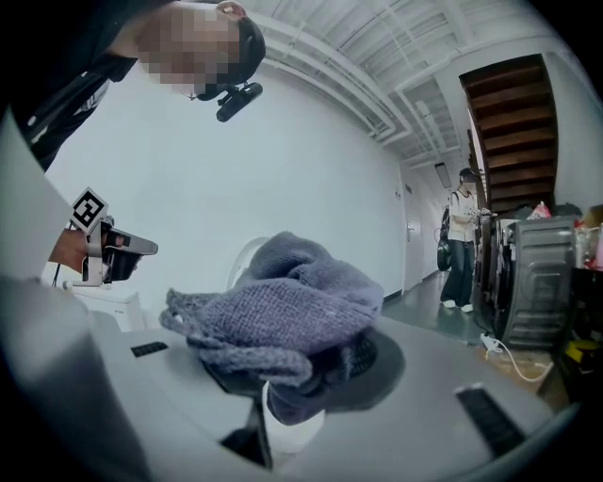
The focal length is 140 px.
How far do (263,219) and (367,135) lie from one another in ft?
5.97

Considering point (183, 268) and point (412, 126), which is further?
point (412, 126)

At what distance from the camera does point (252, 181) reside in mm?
812

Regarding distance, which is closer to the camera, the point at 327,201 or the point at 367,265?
the point at 327,201

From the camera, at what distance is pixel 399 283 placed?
1765 millimetres

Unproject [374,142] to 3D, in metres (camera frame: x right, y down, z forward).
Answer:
(0.940, -1.323, 1.643)

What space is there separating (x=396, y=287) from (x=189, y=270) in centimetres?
219.1

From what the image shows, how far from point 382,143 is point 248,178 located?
1.98 meters

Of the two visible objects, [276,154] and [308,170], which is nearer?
[276,154]

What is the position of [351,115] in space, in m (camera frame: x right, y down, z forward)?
(0.577, -1.568, 1.434)

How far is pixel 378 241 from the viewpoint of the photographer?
1.48 m

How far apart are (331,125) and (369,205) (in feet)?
3.06

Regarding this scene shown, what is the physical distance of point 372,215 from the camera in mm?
1444

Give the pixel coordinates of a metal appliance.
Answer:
(537, 273)

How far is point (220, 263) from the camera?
69.4 centimetres

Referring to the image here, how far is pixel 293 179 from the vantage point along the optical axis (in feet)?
3.16

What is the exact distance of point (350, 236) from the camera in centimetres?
124.0

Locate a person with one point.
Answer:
[463, 241]

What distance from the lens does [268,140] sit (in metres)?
0.87

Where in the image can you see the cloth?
(283, 311)
